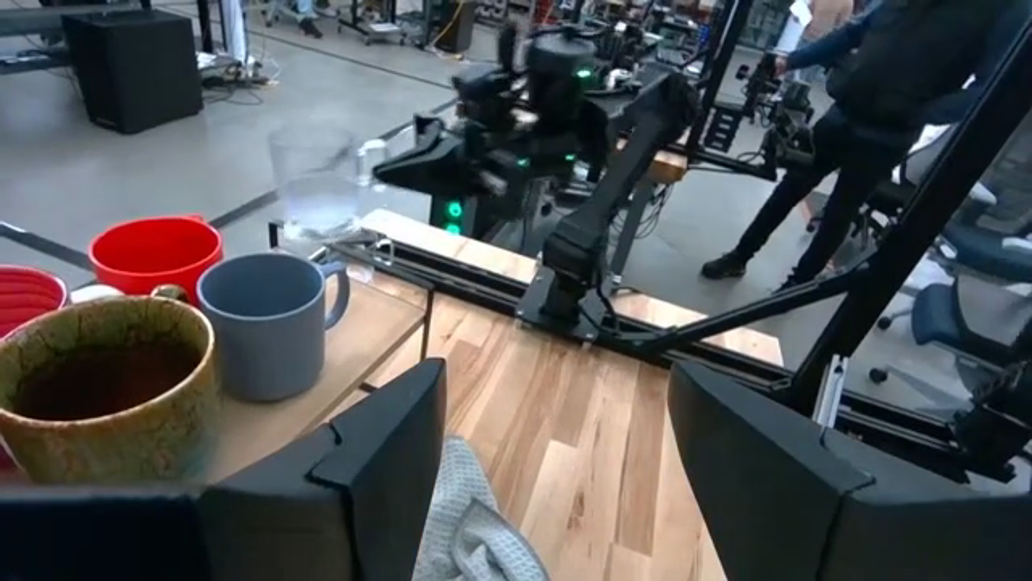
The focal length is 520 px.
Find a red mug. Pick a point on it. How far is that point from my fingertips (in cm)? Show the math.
Where the fingertips would meet: pixel (567, 386), depth ~ 11.0 cm
Red mug: pixel (152, 252), depth ~ 41.6 cm
Forward = object depth - fingertip depth = 41.6 - 11.0 = 30.6 cm
Right of the fingertips ~ -30.5 cm
Down from the fingertips ~ -5.3 cm
Total distance = sqrt(forward**2 + right**2 + down**2) = sqrt(30.6**2 + (-30.5)**2 + (-5.3)**2) = 43.5 cm
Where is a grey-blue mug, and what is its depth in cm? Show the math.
Pixel: (260, 289)
Opposite edges: (264, 254), (299, 393)
Size in the image = sqrt((299 - 264)**2 + (393 - 254)**2) = 143 px
Real size ~ 11.3 cm
Distance from the camera = focal length * real size / size in the image = 520 * 11.3 / 143 = 41.1 cm
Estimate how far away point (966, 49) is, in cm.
197.4
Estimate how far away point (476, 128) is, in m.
0.468
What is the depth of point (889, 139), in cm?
224.7
